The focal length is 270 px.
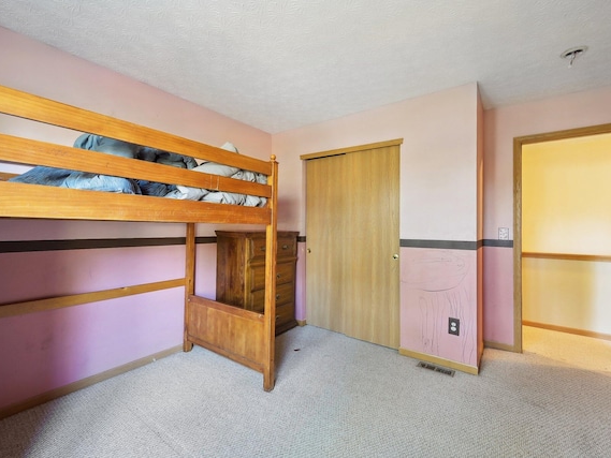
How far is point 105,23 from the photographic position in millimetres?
1496

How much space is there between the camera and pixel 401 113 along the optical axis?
240 centimetres

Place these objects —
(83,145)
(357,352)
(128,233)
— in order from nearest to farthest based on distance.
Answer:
1. (83,145)
2. (128,233)
3. (357,352)

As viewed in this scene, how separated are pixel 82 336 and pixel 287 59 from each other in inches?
91.4

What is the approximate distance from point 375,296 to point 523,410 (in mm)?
1234

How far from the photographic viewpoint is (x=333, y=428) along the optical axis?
1.46m

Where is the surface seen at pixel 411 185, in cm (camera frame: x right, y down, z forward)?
(92, -38, 234)

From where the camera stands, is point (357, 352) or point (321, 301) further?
point (321, 301)

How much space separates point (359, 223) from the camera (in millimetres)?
2693

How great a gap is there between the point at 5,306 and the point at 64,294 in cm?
26

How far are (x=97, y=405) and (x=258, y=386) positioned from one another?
96 centimetres

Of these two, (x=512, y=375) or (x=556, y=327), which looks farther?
(x=556, y=327)

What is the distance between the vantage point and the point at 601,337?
8.86 ft

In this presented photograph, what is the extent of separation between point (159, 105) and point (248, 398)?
232 cm

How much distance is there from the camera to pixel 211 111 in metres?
2.60

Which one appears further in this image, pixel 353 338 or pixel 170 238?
pixel 353 338

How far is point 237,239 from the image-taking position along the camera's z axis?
2.43 meters

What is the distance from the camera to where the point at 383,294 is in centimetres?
254

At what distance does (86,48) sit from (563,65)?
10.4 feet

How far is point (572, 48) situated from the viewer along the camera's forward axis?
65.7 inches

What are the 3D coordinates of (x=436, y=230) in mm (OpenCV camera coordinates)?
(1073, 8, 2224)

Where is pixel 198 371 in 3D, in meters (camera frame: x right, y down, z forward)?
(-0.81, 1.08, 2.03)

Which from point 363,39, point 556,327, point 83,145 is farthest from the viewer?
point 556,327
